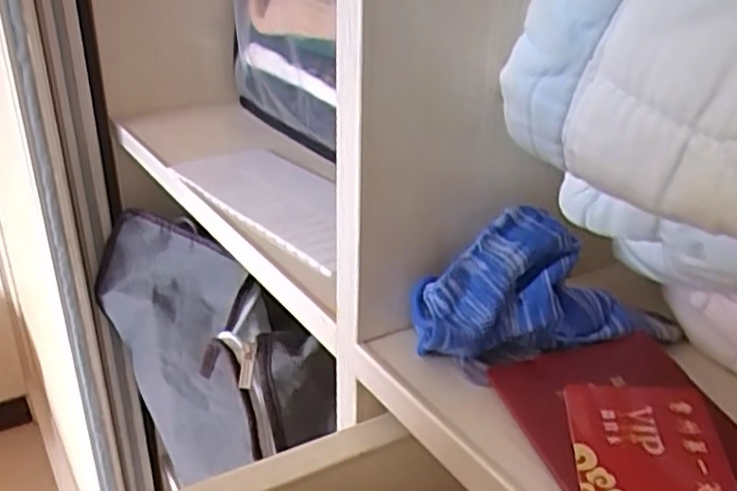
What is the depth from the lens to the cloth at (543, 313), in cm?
34.4
